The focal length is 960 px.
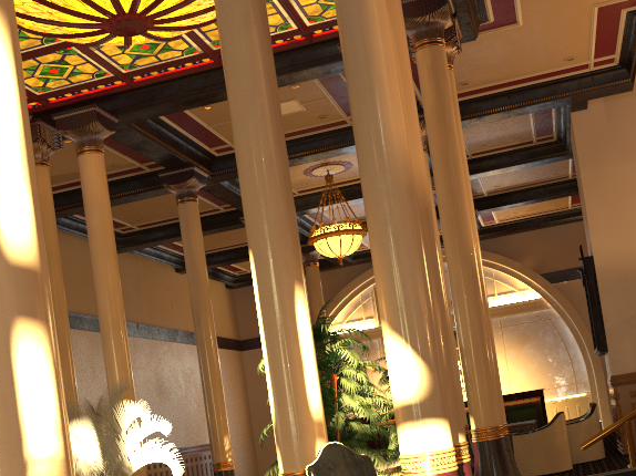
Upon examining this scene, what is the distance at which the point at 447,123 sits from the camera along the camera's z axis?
11232mm

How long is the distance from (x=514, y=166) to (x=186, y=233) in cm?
722

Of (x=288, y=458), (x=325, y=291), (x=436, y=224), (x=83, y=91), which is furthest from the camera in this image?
(x=325, y=291)

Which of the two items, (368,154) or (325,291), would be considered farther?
(325,291)

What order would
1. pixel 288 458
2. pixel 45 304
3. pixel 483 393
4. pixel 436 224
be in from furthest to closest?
pixel 436 224, pixel 483 393, pixel 288 458, pixel 45 304

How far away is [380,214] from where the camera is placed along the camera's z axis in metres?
6.30

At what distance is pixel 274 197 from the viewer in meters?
6.52

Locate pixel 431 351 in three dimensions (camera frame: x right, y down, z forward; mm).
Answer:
(740, 728, 6128)

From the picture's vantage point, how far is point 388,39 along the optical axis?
657 cm

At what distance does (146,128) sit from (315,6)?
3.87 metres

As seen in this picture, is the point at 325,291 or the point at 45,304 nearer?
the point at 45,304

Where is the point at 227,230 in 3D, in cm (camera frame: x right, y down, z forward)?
(-199, -13, 2164)

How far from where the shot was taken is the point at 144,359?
2251 centimetres

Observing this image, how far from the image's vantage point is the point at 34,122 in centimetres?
1336

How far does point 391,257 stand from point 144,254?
57.1ft

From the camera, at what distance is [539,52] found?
14698 millimetres

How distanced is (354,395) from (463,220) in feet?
14.7

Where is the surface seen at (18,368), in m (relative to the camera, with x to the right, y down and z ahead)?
(-0.93, 0.41, 3.02)

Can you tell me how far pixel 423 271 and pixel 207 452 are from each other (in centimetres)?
1986

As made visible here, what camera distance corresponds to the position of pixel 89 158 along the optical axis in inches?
522

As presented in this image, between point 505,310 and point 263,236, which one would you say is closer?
point 263,236

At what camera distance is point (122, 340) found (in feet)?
42.0

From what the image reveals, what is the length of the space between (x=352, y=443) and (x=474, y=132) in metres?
12.2
